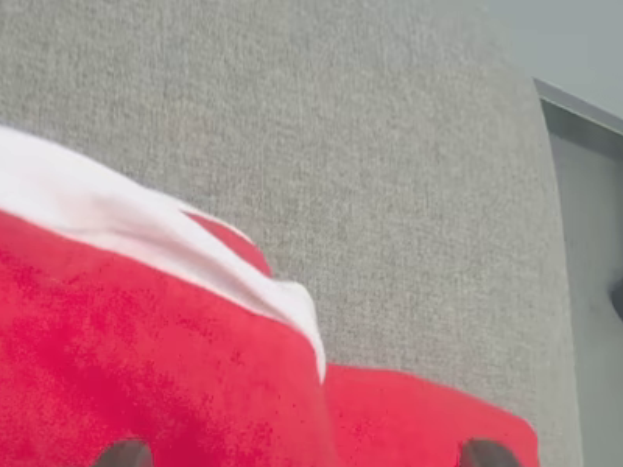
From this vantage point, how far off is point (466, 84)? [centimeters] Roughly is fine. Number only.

32

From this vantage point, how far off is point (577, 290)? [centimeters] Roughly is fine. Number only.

85

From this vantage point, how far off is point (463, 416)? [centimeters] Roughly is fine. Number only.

21

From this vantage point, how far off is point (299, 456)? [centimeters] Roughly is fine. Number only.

14

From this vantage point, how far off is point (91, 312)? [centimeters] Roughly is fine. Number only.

14

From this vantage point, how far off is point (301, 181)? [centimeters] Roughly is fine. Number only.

24

